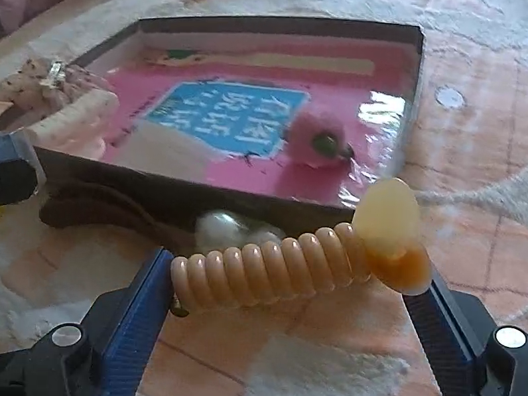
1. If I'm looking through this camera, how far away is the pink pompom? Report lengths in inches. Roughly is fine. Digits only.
9
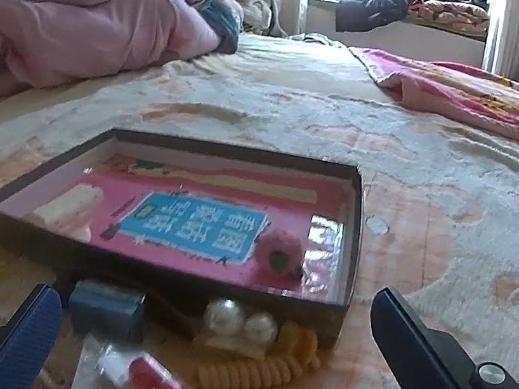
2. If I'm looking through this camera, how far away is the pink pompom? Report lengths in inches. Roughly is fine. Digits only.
11
